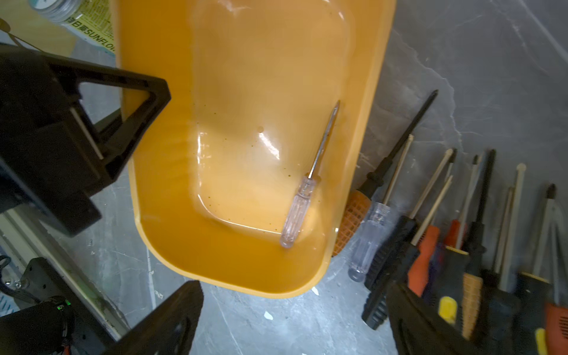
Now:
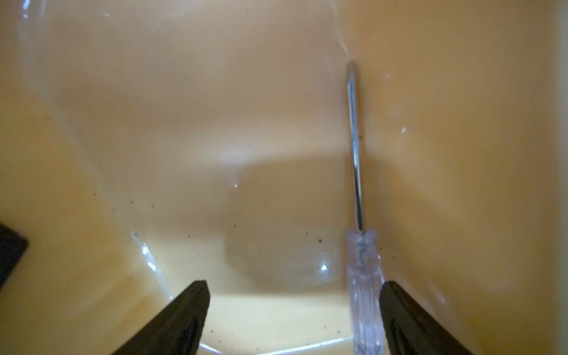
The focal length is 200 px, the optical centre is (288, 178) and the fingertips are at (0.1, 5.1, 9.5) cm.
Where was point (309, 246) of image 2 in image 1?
[283, 176]
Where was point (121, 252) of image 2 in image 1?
[187, 127]
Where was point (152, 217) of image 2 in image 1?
[211, 118]
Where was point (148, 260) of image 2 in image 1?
[198, 139]
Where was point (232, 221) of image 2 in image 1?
[252, 143]
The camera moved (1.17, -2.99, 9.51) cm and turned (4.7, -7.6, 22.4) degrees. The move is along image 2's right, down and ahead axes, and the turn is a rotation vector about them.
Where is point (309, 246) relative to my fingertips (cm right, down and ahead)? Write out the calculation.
Same point in image 1: (283, 176)
Lens distortion: small, but non-square pixels can throw off triangulation
Depth by eye ≈ 11.6 cm
Right of the camera ≈ 1.2 cm
Down from the camera ≈ 3.7 cm
From the fingertips = (right, down, depth) − fingertips = (1.2, 3.7, 11.6) − (0.1, 5.1, 9.5) = (1.1, -1.4, 2.1) cm
Is that point where the fingertips would close? no
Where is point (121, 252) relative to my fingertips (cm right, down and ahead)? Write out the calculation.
Same point in image 1: (187, 127)
Lens distortion: small
With the camera's turn undone = (187, 127) rotated by (-4.7, 7.6, -22.4) degrees = (211, 181)
Parallax in x = 211 − 121 = 90 px
Pixels from centre = 211 − 288 = -77 px
Depth = (focal length × move right − pixels from centre × move ahead) ÷ parallax = (200 × 1.17 − (-77) × 9.51) ÷ 90 = (234 − (-732.27)) ÷ 90 = 966.27 ÷ 90 = 10.7 cm
Right of the camera ≈ -9.0 cm
Down from the camera ≈ 3.7 cm
From the fingertips = (right, down, depth) − fingertips = (-9.0, 3.7, 10.7) − (0.1, 5.1, 9.5) = (-9.1, -1.4, 1.2) cm
Is that point where the fingertips would close? no
